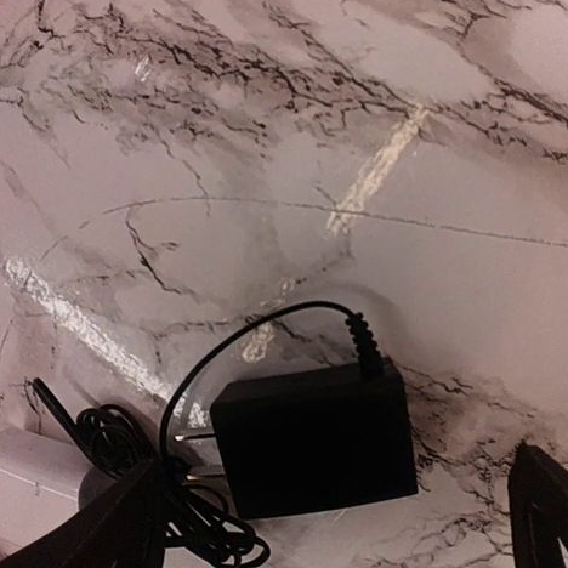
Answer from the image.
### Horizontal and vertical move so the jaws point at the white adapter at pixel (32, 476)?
Left 9.2 centimetres and down 1.0 centimetres.

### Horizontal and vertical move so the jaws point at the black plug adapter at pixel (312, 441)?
Left 0.5 centimetres and up 0.9 centimetres.

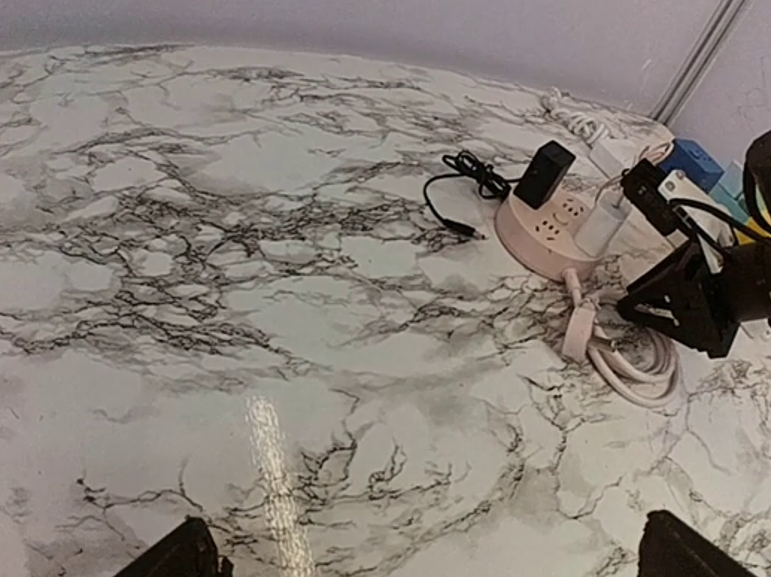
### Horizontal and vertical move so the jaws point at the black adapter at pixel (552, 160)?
Right 10.2 centimetres and up 1.9 centimetres.

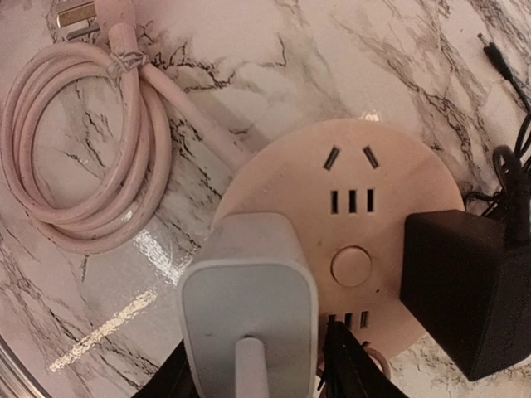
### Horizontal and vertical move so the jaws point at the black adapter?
Right 5.1 centimetres and up 4.5 centimetres.

